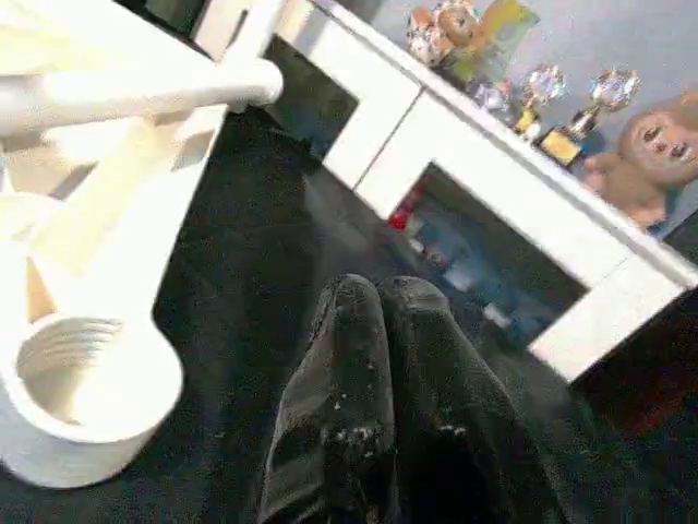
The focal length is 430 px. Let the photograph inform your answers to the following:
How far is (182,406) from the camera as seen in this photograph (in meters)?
0.189

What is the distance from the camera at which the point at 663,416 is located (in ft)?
1.603

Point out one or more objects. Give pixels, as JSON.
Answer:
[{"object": "empty threaded corner socket", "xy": [71, 377]}]

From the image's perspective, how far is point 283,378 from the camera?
0.777ft

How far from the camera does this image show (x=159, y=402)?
14.8 cm

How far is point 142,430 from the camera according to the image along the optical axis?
14.1 cm

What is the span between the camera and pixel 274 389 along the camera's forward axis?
0.227 m

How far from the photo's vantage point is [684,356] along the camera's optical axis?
477 mm

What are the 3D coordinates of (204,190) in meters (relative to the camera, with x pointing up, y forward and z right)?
(0.063, 0.350, -0.114)

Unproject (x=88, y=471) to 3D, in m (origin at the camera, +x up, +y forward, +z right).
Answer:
(-0.066, 0.140, -0.083)

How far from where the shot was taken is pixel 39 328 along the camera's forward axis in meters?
0.143
